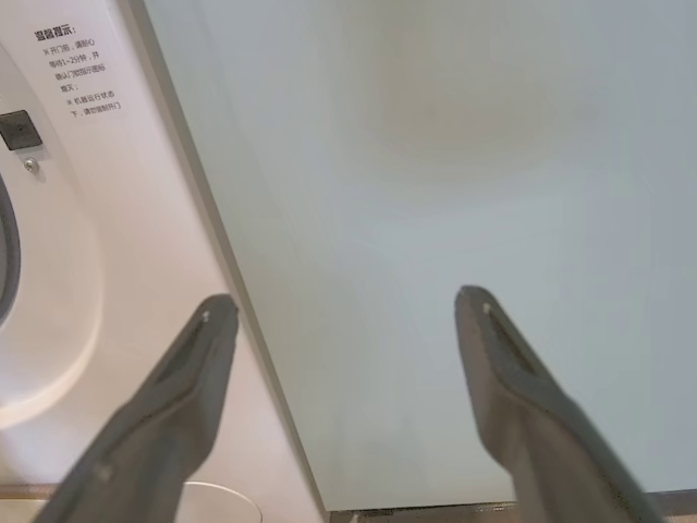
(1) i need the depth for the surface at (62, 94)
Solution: around 27.8 cm
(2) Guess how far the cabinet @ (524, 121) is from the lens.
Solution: around 27.8 cm
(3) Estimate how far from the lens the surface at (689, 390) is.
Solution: around 39.8 cm
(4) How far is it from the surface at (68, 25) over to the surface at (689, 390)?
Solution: around 47.5 cm
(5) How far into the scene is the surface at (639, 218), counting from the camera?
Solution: around 31.1 cm
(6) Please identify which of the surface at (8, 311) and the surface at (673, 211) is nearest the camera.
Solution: the surface at (673, 211)
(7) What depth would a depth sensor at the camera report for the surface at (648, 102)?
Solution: around 27.0 cm
